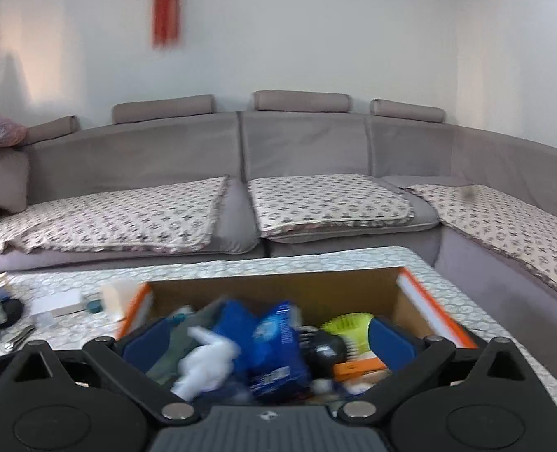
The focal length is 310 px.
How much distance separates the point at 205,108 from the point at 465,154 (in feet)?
5.229

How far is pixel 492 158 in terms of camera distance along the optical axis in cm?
145.6

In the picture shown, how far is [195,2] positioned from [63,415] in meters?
1.893

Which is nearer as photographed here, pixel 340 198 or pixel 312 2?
pixel 340 198

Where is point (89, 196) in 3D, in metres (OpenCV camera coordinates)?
(-0.969, -0.171, 1.365)

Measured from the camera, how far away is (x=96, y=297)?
0.438m

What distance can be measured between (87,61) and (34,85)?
1.281ft

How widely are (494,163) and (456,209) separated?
29.28 inches

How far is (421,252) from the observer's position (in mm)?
1117

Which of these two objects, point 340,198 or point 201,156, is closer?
point 340,198

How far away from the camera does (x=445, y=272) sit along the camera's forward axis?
1.109m

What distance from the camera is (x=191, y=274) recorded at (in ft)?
1.695

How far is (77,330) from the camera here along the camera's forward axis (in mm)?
357

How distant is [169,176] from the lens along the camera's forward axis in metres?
1.535

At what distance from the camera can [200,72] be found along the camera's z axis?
4.898 ft

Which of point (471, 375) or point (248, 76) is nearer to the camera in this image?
point (471, 375)

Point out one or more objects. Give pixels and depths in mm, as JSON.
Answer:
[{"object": "grey sofa", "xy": [307, 146], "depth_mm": 1637}, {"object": "orange box", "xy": [435, 318], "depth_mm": 243}, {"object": "red knot ornament", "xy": [165, 5], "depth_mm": 1287}, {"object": "blue packet", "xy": [278, 339], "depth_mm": 248}, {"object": "green brush", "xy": [348, 324], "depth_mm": 284}]

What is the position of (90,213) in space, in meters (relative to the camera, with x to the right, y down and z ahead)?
(-0.740, -0.064, 1.051)
